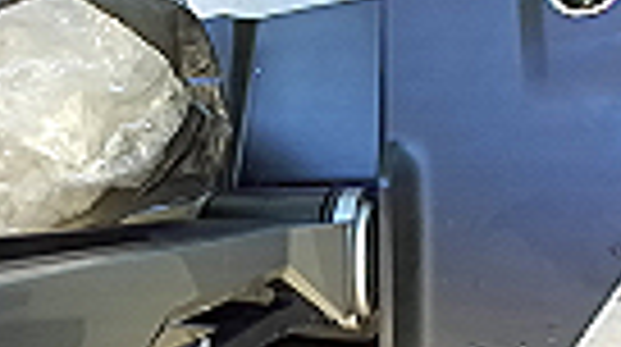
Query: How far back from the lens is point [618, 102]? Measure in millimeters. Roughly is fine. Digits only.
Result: 359
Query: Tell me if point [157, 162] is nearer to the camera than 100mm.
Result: no
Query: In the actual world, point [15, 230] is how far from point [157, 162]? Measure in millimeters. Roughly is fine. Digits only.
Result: 94
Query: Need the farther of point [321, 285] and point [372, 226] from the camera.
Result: point [372, 226]
